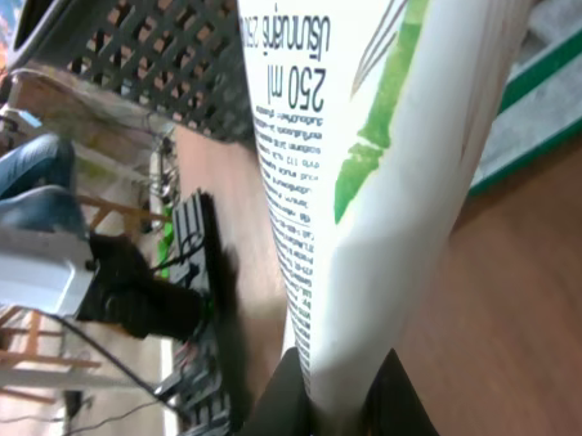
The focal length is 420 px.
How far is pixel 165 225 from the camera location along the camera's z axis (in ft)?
7.521

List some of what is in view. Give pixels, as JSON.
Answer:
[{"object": "tube", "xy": [363, 143]}]

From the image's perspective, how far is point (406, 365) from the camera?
33.9 centimetres

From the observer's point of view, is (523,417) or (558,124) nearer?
(523,417)

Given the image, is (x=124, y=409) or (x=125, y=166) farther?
(x=125, y=166)

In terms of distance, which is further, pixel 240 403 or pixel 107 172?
pixel 107 172

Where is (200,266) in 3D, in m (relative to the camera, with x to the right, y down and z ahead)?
(-0.112, 0.062, 0.540)

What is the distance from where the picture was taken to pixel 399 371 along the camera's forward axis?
7.9 centimetres

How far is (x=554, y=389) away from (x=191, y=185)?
566mm

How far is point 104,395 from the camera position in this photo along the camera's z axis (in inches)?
91.03

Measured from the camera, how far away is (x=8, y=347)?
7.797 ft

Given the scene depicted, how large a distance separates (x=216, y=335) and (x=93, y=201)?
1938mm

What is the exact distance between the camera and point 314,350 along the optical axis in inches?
2.84

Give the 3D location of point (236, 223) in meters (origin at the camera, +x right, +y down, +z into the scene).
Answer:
(-0.071, 0.007, 0.569)

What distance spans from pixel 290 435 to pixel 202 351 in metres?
0.447

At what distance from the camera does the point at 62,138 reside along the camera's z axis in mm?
1782

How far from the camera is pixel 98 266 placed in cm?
40.2

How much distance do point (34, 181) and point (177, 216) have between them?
4.615 ft
